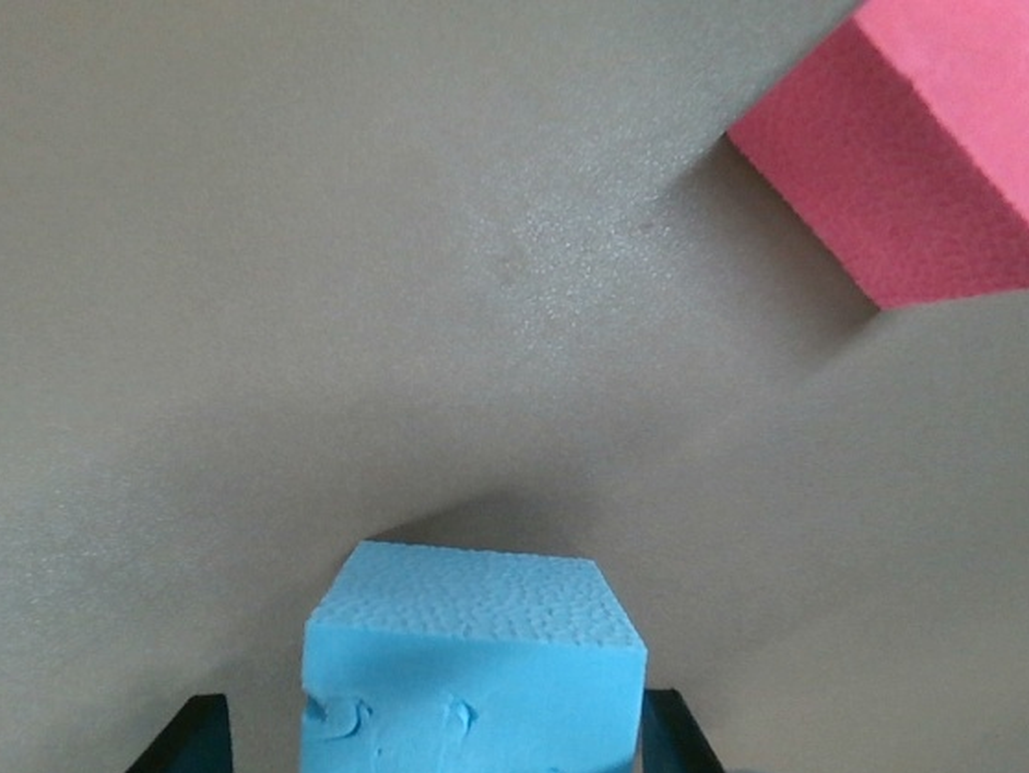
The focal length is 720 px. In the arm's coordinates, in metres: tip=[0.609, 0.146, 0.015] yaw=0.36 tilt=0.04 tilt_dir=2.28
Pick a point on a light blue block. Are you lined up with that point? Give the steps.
Light blue block: pixel (473, 677)
Going straight down, the gripper lands at: (436, 705)
Error right in the image ≈ 0.008 m
Error up in the image ≈ 0.022 m
Image right, in the arm's axes = (cos(yaw), sin(yaw)) = (cos(0.36), sin(0.36)) = (0.936, 0.352)
Image up, in the arm's axes = (-sin(yaw), cos(yaw)) = (-0.352, 0.936)
Move = error right × image right + error up × image up = 0.008 × (0.936, 0.352) + 0.022 × (-0.352, 0.936) = (0.000, 0.023) m
Goal = tip + move = (0.609, 0.146) + (0.000, 0.023) = (0.609, 0.169) m
Distance to move = √(0.000² + 0.023²) = 0.023 m
Lined up (within 0.02 m)? 0.023 ≥ 0.02, so no
